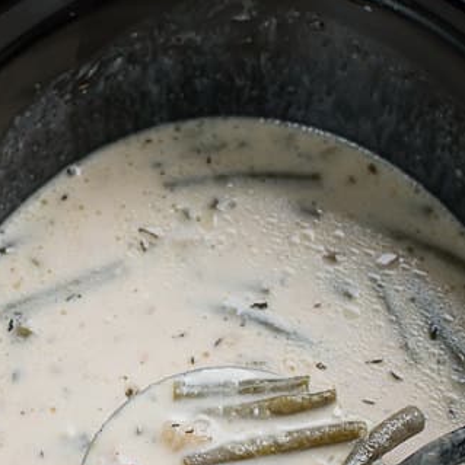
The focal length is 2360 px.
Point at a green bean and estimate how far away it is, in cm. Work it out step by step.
Position in the image: (277, 443)
Opposite edges: (182, 462), (366, 426)
Size in the image = √((366 - 182)² + (462 - 426)²) = 187 px
True size ≈ 5.2 cm
Depth = focal length × true size / size in the image = 2360 × 5.2 / 187 = 65.6 cm
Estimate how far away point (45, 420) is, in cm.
68.6
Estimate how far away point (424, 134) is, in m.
0.707
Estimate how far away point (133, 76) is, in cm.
71.3
